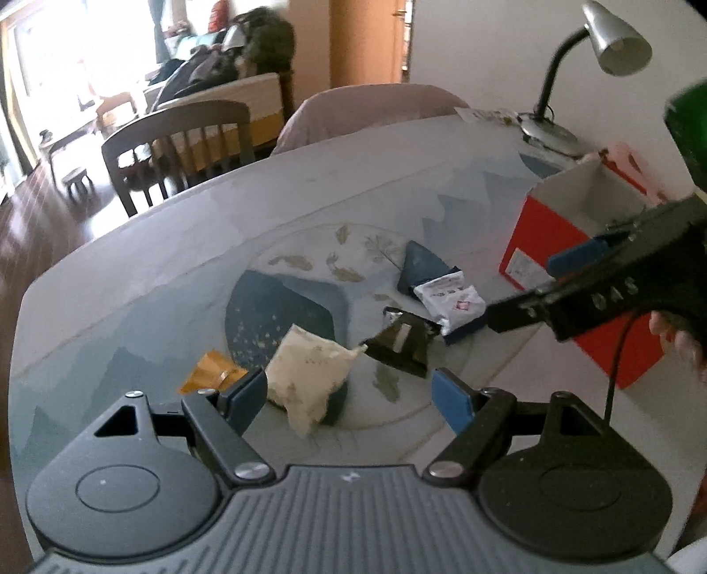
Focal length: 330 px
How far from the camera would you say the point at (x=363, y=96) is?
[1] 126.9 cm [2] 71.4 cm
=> [2]
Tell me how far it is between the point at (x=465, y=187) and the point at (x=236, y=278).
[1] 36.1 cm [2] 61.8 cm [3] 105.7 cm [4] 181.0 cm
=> [1]
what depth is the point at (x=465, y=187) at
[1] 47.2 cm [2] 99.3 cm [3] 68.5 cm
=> [1]
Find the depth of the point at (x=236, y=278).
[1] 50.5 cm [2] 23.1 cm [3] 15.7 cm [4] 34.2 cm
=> [4]
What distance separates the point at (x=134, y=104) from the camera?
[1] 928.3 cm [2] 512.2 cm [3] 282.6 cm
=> [3]
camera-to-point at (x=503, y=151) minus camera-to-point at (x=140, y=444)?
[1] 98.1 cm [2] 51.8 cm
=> [2]
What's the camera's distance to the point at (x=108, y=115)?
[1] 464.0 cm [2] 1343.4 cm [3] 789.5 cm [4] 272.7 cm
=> [4]
